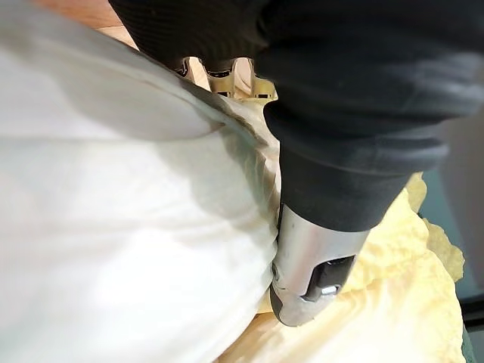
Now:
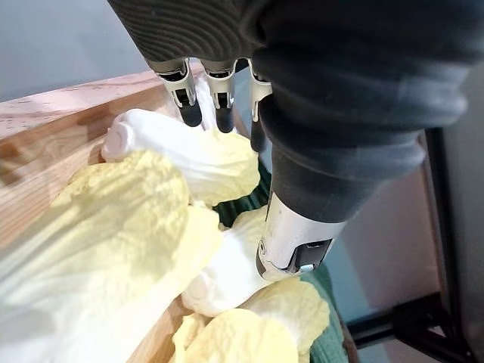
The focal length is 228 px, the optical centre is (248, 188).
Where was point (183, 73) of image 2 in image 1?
on the gripper
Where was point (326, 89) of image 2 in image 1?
on the gripper
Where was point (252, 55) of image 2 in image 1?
on the gripper
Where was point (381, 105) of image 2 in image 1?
on the gripper
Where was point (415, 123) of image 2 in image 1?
on the gripper
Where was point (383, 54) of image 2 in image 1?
on the gripper
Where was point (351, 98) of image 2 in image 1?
on the gripper
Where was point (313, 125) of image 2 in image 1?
on the gripper
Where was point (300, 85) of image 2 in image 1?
on the gripper
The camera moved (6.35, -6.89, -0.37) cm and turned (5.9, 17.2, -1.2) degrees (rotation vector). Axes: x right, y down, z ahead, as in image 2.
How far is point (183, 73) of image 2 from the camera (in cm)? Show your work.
Match in image 1: it moves with the camera, so can't triangulate
Estimated depth ≈ 13.0 cm
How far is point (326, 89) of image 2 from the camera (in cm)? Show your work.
Match in image 1: it moves with the camera, so can't triangulate
Estimated depth ≈ 5.2 cm
